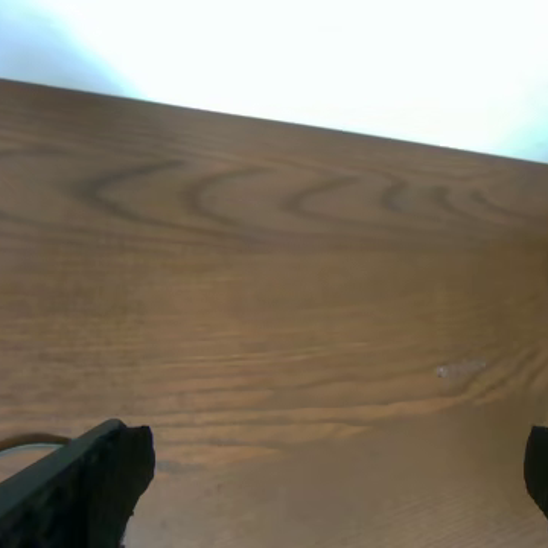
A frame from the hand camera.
- I need to know whether the wooden side board at 259,283 is less than 30 inches from the hand's fingertips. Write 1 for yes and 0 for no.
- 1
